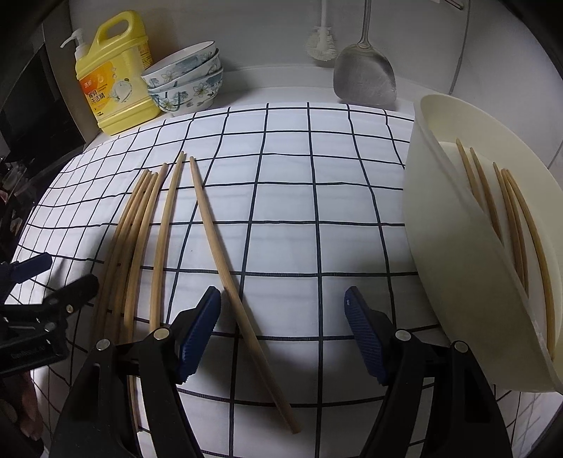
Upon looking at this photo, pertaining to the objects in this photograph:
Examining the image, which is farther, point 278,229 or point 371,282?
point 278,229

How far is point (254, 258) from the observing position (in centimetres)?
13.8

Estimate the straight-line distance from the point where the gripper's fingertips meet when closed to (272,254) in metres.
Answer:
0.030

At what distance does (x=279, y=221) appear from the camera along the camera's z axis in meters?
0.152

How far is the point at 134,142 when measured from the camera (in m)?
0.225

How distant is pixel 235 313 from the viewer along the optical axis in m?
0.118

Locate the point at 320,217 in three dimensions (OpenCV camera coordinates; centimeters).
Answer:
(2.7, -1.6, 15.3)

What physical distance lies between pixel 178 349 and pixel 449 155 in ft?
0.874

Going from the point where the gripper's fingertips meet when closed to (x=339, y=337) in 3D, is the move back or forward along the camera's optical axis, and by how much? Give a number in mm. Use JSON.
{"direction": "back", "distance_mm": 19}

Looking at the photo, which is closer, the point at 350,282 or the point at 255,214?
the point at 350,282

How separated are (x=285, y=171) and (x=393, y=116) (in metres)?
0.163

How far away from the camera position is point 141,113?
258mm

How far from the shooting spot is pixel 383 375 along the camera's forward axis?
6.0 cm

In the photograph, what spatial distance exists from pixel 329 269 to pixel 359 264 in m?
0.021

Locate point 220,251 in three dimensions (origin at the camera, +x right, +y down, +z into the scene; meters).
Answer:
(-0.041, 0.007, 0.141)

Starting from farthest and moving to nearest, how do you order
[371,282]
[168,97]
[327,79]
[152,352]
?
[327,79]
[168,97]
[371,282]
[152,352]

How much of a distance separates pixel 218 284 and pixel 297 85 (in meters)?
0.346

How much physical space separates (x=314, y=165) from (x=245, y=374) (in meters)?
0.170

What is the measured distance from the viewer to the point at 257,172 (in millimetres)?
180

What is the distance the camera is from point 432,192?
0.088 meters

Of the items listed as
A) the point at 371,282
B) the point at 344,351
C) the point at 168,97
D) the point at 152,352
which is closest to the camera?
the point at 152,352

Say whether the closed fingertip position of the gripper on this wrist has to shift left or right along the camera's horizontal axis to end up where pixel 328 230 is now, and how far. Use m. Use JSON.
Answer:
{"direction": "right", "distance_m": 0.031}

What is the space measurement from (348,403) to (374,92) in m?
0.341

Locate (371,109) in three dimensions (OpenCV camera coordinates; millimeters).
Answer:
(108, -158, 212)

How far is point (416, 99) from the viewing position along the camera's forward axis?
0.108 meters

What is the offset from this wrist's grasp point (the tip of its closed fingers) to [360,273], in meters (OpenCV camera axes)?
(0.049, -0.015, 0.001)
